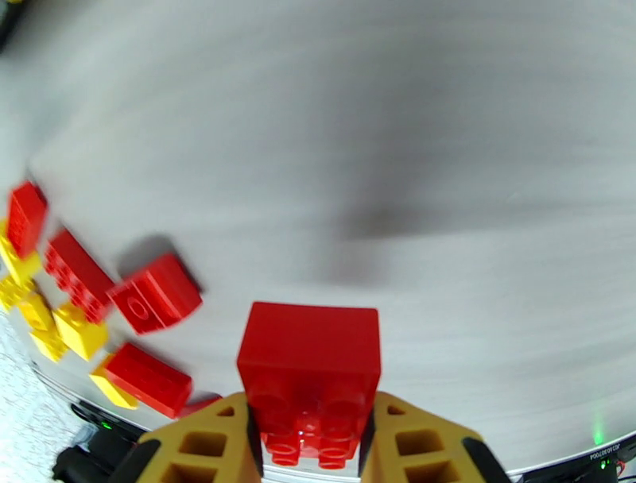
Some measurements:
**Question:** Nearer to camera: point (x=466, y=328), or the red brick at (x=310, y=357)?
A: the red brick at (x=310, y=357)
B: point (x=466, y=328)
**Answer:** A

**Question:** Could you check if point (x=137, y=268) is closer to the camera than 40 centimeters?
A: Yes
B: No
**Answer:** A

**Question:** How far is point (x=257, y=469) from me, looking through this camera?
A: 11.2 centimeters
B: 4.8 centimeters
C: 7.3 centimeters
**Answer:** C

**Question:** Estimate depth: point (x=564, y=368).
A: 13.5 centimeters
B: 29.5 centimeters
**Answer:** A

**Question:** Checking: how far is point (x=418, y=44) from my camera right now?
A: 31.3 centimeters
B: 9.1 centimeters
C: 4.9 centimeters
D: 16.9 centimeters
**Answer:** B

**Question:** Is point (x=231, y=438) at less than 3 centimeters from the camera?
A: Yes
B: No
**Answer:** B

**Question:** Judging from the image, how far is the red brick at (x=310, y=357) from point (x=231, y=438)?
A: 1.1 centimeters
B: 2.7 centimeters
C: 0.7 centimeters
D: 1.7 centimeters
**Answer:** B

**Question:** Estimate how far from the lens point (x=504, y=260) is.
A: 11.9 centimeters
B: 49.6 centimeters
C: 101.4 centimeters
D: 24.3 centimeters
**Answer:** A

